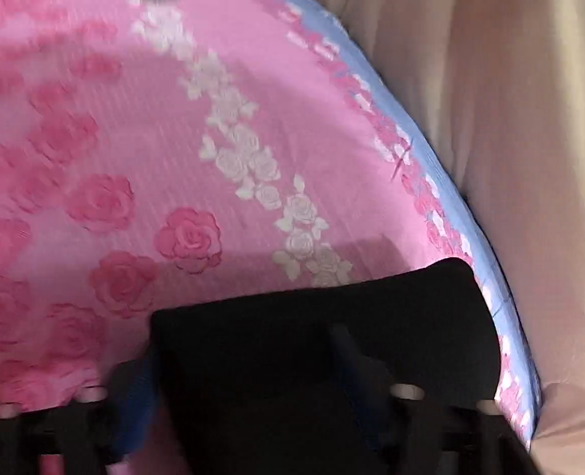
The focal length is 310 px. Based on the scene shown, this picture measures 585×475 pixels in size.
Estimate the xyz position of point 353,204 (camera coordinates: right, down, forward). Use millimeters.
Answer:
(58, -31, 291)

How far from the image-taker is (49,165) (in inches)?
5.39

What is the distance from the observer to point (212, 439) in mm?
107

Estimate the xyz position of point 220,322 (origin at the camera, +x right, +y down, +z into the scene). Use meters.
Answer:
(-0.031, 0.037, 0.131)

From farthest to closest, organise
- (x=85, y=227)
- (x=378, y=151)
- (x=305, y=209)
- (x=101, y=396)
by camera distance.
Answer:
1. (x=378, y=151)
2. (x=305, y=209)
3. (x=85, y=227)
4. (x=101, y=396)

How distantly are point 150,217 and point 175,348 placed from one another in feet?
0.278

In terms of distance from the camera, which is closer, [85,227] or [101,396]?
[101,396]

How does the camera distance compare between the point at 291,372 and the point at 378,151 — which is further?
the point at 378,151

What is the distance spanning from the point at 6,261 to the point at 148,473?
0.127 m

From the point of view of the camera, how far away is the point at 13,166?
12.1cm

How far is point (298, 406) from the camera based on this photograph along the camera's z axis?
125mm

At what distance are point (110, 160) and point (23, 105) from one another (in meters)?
0.083

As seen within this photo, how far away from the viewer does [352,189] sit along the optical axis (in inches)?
11.83

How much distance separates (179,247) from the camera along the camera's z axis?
0.562 ft

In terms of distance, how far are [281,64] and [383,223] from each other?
231 mm

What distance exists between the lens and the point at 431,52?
41.2 cm

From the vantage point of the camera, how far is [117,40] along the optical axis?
20.9cm

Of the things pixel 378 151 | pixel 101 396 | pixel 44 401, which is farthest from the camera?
pixel 378 151

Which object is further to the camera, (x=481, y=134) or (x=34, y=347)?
(x=481, y=134)

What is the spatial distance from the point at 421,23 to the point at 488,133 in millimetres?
214

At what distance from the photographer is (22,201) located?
0.119 meters

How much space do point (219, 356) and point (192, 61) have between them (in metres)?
0.262

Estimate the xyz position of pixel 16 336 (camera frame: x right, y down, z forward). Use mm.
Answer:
(-124, 45, 94)
